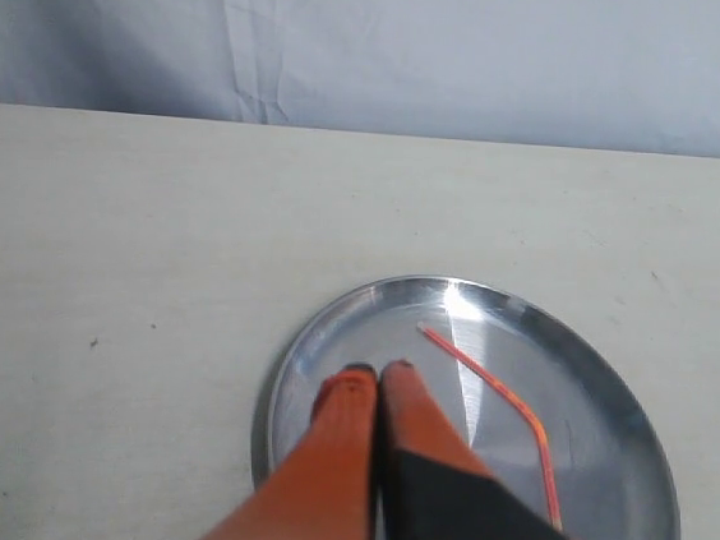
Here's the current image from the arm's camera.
Operator: Quick check: how far is the plate at [603, 386] from the stick at [510, 395]?
A: 15.5 cm
B: 7.1 cm
Robot: B
Operator: Quick check: how far is the point at [461, 47] from the point at [193, 79]?
A: 52.9 cm
B: 108.1 cm
C: 221.1 cm
D: 25.9 cm
Robot: D
Operator: Quick check: how far is the point at [75, 328] from the point at [484, 455]?
A: 14.6 cm
B: 26.6 cm
C: 48.4 cm
Robot: B
Operator: Quick check: how far is the point at [81, 68] from the point at [554, 161]?
A: 46.9 cm
B: 97.6 cm
C: 22.5 cm
Robot: A
Operator: Depth of the plate at [603, 386] from the viewer?
A: 23.1 cm
B: 11.9 cm
C: 45.0 cm
Robot: C
Operator: camera to the point at [461, 47] longer than camera to the stick at [510, 395]?
A: Yes
B: No
Robot: A
Operator: Which object has the greater depth, the point at [484, 455] or the point at [193, 79]?
A: the point at [484, 455]
B: the point at [193, 79]
Robot: B
